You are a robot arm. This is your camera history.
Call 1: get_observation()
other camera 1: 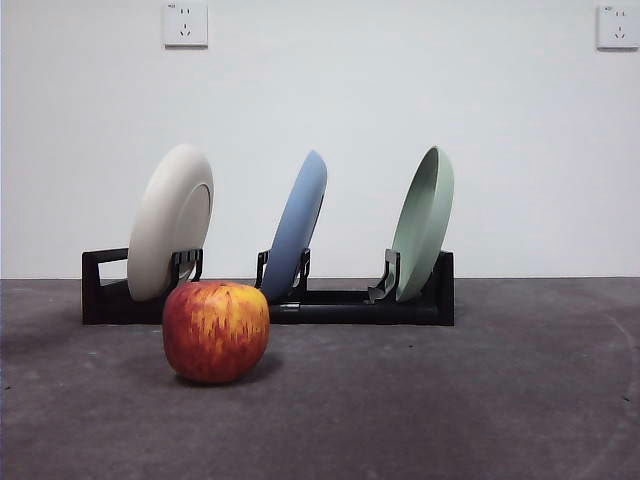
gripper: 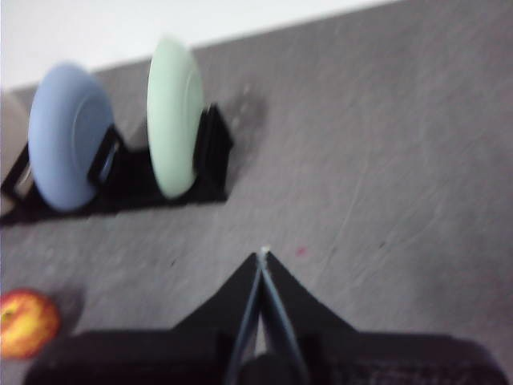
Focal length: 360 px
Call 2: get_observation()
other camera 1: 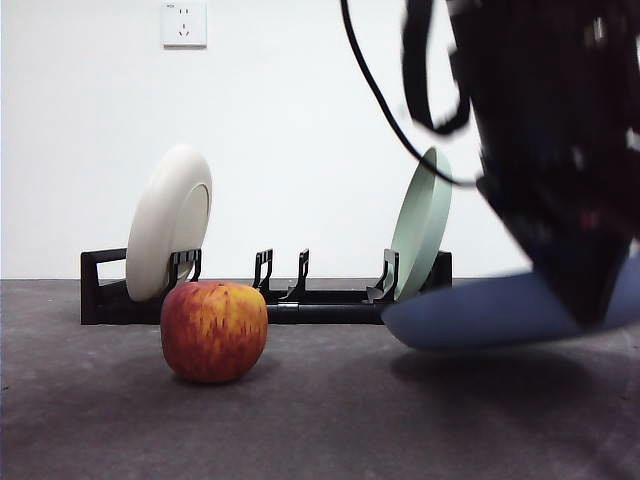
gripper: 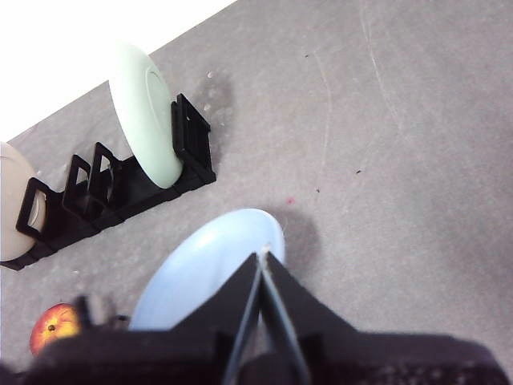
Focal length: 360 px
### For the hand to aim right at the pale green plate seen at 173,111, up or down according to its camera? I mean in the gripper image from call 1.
up

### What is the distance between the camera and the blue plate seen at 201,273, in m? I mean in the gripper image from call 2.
approx. 0.404 m

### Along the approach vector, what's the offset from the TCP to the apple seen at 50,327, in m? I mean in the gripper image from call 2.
approx. 0.230 m

